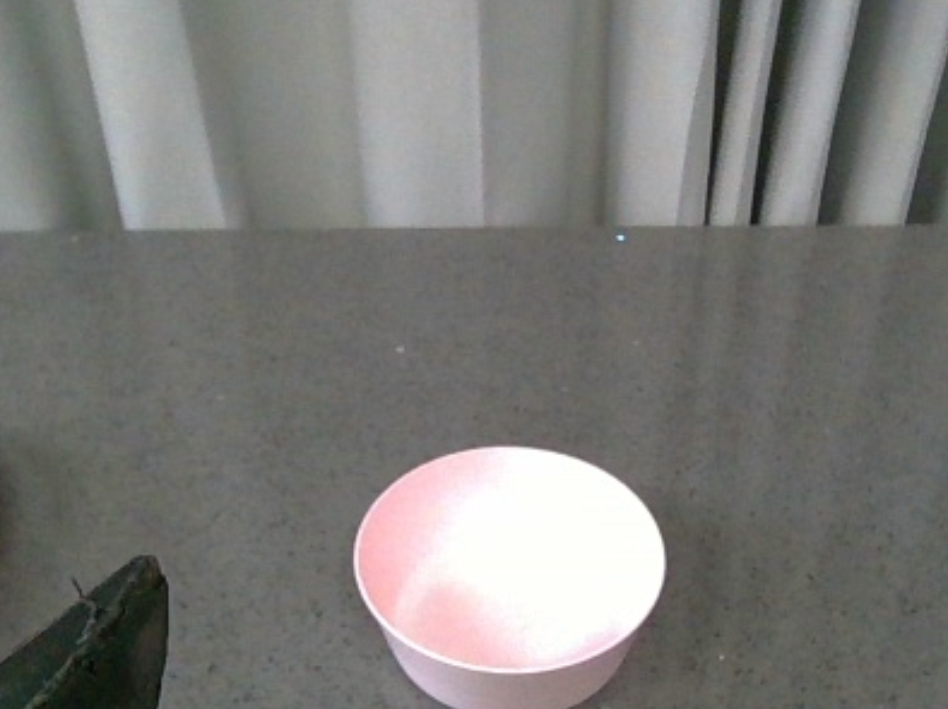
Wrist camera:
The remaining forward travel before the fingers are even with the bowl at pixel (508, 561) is 26 centimeters.
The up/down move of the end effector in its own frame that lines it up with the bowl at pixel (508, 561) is 22 centimeters down.
